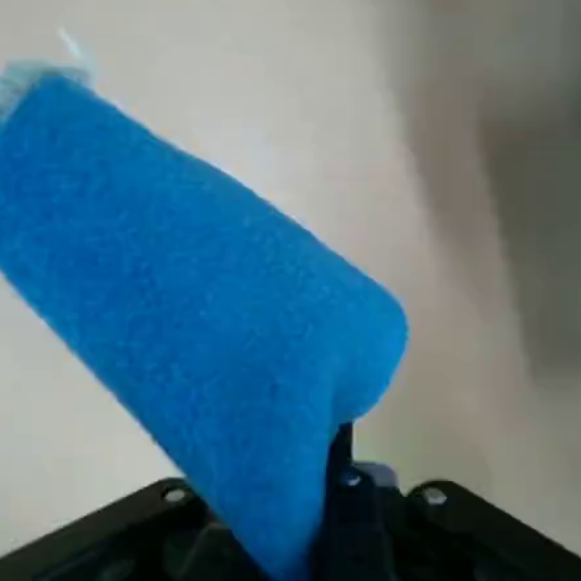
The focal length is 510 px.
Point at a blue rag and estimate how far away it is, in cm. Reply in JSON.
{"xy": [237, 337], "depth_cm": 11.9}
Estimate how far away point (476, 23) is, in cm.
32.8
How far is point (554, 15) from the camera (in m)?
0.323
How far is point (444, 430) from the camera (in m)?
0.482
